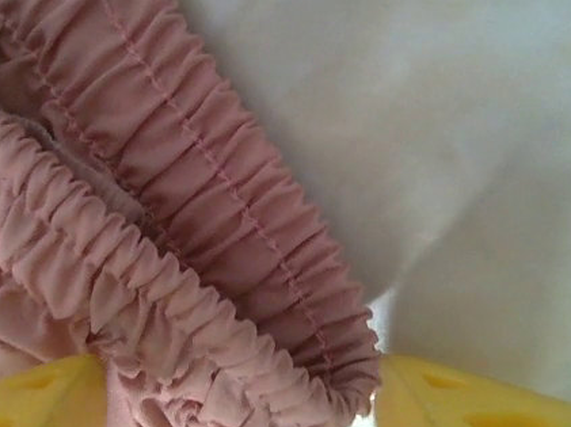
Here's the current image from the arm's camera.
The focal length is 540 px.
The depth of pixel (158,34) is 82 millimeters.
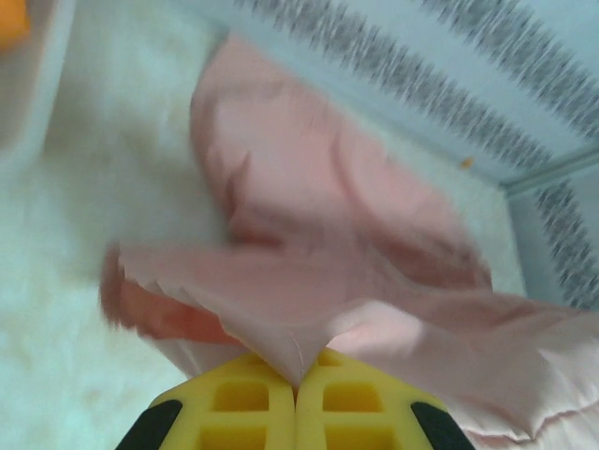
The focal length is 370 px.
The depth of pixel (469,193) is 730 millimeters.
